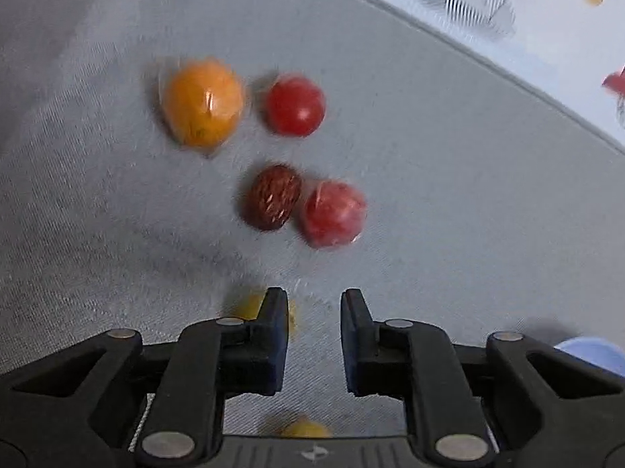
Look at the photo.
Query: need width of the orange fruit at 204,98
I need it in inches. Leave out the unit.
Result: 1.5
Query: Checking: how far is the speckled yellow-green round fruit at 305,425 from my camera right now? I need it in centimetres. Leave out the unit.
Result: 19.9
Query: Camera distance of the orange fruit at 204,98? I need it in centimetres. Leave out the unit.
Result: 20.9
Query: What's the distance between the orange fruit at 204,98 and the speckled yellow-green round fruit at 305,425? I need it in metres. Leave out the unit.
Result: 0.149
